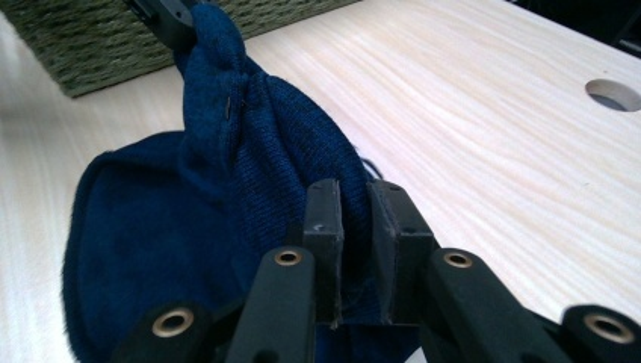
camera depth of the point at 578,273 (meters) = 0.21
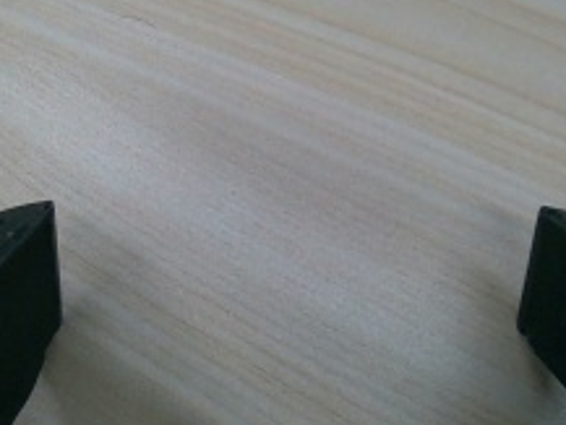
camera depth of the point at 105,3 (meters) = 0.13
